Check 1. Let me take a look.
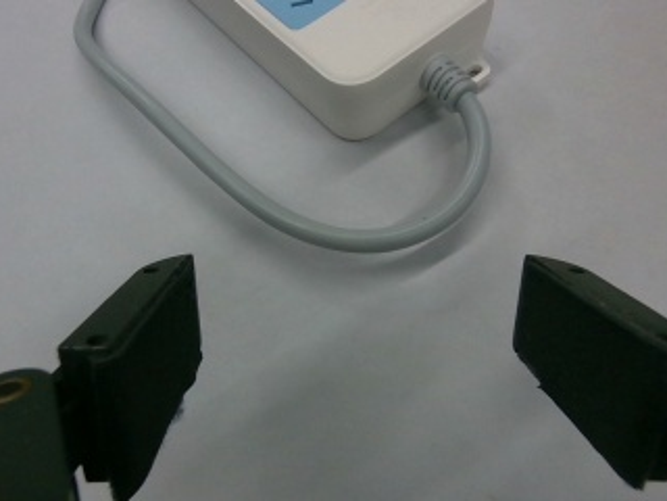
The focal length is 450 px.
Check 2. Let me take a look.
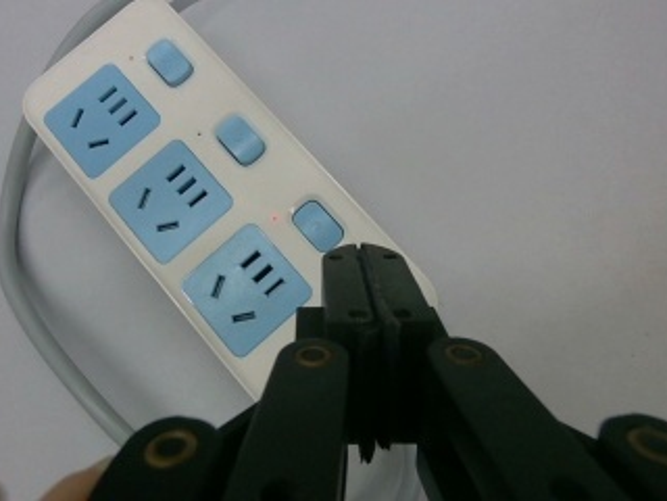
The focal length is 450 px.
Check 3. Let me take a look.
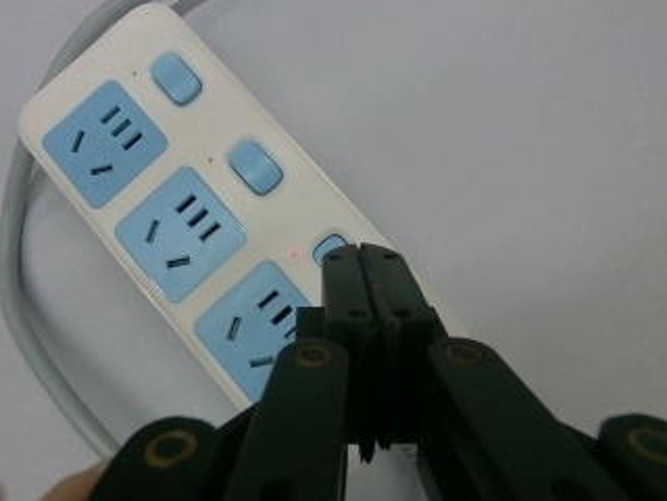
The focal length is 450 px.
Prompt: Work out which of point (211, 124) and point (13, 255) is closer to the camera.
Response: Point (211, 124)

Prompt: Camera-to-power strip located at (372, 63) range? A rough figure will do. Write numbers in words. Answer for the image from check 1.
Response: Fourteen centimetres

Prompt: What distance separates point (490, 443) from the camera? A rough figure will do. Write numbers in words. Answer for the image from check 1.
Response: Twelve centimetres

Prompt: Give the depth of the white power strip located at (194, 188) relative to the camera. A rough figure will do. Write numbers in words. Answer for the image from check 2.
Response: Sixteen centimetres

